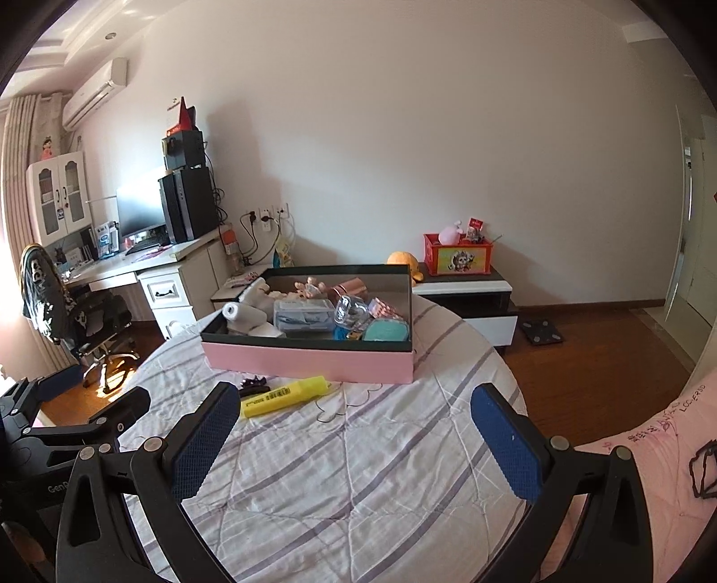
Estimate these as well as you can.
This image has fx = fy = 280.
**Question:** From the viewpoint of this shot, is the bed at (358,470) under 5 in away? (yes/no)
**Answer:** no

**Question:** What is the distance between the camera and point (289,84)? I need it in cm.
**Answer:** About 110.1 cm.

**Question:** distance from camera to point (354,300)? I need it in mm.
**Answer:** Its depth is about 396 mm.

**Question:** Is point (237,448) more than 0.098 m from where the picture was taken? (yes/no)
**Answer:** yes

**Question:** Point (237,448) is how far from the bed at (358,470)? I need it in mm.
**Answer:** Roughly 127 mm.

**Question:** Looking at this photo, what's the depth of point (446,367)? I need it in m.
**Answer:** Estimated at 0.324 m.

